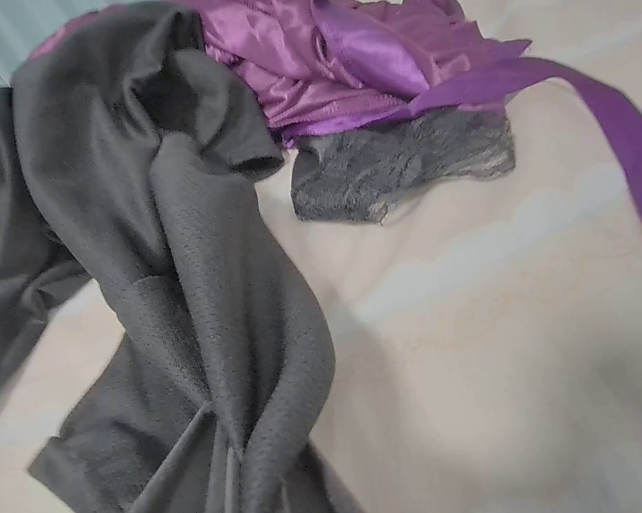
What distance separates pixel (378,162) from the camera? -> 5.8 inches
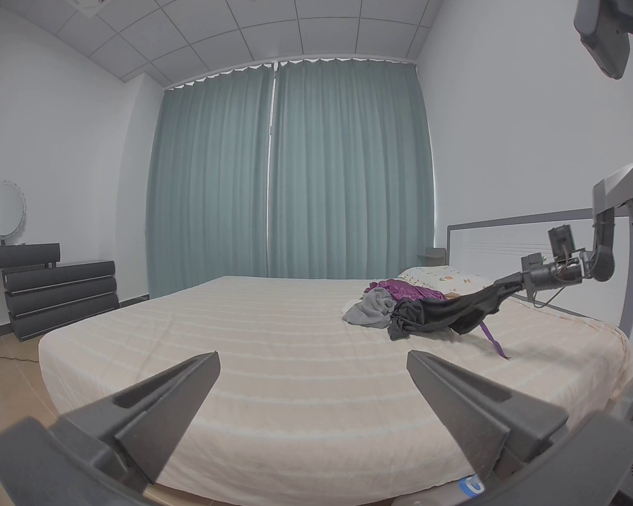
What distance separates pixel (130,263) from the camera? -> 73.0 inches
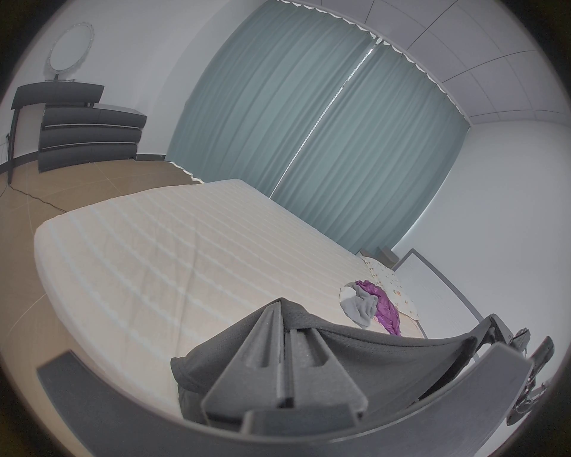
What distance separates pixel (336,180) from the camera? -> 63.1 inches
